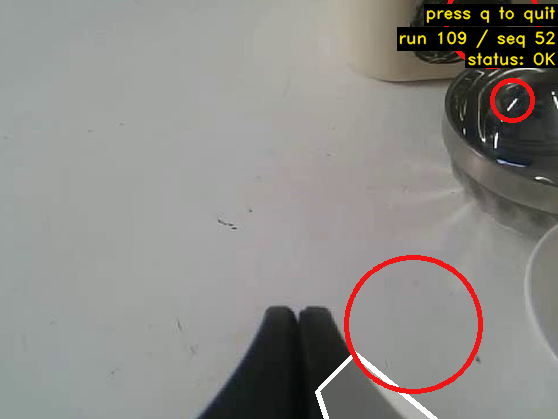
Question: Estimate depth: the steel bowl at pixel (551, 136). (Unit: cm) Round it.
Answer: Seen from the camera, the steel bowl at pixel (551, 136) lies at a depth of 31 centimeters.

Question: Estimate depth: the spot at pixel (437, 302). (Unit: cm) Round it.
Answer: The image puts the spot at pixel (437, 302) at a depth of 26 centimeters.

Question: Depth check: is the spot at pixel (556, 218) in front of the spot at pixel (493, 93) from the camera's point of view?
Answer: Yes

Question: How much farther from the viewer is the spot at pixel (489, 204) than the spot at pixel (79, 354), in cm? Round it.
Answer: Measured from the camera, the spot at pixel (489, 204) sits behind the spot at pixel (79, 354) by 5 centimeters.

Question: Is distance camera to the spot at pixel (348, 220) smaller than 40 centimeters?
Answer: Yes

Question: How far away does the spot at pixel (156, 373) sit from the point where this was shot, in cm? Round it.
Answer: From the viewpoint of this photo, the spot at pixel (156, 373) is 24 centimeters away.

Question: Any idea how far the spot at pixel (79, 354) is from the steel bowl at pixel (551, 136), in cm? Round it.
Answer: The 3D distance between the spot at pixel (79, 354) and the steel bowl at pixel (551, 136) comes to 26 centimeters.

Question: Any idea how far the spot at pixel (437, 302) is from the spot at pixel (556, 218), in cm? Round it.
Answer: Measured point to point, the spot at pixel (437, 302) and the spot at pixel (556, 218) are 7 centimeters apart.

